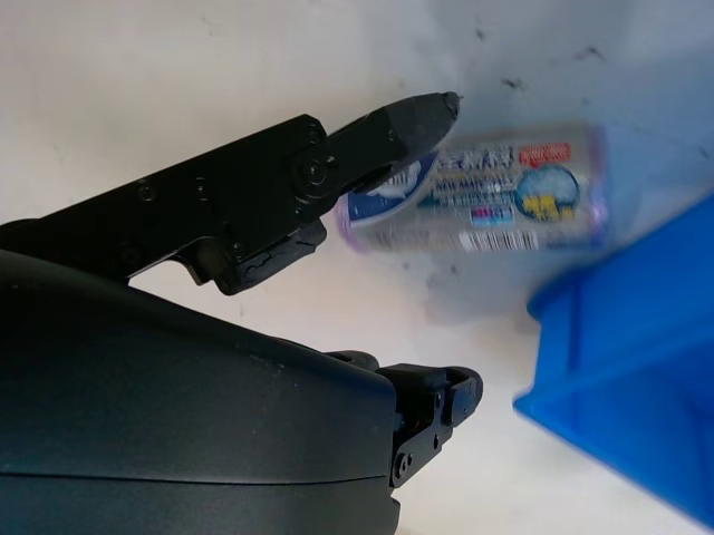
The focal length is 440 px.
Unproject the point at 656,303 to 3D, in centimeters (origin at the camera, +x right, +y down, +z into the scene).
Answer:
(11.2, 1.4, 16.8)

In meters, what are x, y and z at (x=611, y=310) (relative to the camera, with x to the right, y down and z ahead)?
(0.107, 0.018, 0.190)

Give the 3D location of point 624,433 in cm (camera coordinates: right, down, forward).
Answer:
(13.0, 8.3, 21.8)

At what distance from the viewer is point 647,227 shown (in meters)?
0.207

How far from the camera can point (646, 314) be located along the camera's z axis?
0.168m

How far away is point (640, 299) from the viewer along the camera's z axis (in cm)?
17.8

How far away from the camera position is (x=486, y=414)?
1.019 feet

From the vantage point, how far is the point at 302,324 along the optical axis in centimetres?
32.4

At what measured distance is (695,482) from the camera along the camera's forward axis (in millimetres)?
226

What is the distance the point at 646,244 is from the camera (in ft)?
0.666

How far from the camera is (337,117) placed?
9.02 inches

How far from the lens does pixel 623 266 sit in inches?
8.13
